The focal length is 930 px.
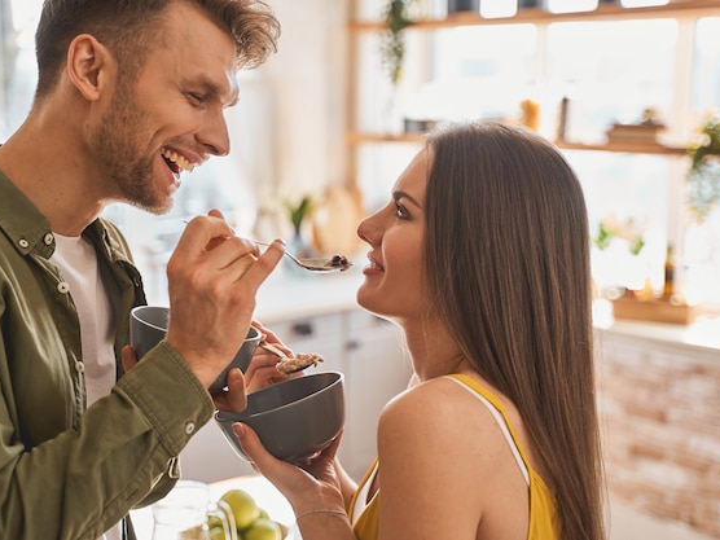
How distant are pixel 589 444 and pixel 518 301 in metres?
0.25

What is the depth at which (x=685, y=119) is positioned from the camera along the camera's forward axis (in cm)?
385

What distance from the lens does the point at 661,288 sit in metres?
3.74

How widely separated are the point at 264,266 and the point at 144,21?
45 cm

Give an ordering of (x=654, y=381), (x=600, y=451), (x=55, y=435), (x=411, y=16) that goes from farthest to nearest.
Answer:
(x=411, y=16), (x=654, y=381), (x=600, y=451), (x=55, y=435)

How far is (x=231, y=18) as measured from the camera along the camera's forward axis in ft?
4.77

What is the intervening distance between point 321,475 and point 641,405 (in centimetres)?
230

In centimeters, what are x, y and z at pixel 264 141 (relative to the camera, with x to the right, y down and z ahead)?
(-46, -62, 452)

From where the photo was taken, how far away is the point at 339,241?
448 centimetres

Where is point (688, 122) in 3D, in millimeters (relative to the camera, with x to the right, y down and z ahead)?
(1355, -609, 3844)

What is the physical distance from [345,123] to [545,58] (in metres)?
1.11

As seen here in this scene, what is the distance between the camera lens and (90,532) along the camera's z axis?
1.12 metres

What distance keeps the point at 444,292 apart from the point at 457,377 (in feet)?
0.49

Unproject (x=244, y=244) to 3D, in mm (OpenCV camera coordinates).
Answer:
(-154, -34, 1234)

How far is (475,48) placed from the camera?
4553 mm

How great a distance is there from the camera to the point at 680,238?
3886 millimetres

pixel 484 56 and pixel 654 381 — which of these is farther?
pixel 484 56

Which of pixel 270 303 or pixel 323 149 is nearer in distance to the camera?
pixel 270 303

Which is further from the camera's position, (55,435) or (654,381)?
(654,381)

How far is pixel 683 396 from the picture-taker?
11.1 feet

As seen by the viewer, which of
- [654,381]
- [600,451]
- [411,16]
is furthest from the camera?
[411,16]

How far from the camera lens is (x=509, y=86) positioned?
4265 millimetres

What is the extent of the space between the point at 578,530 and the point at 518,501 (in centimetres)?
15
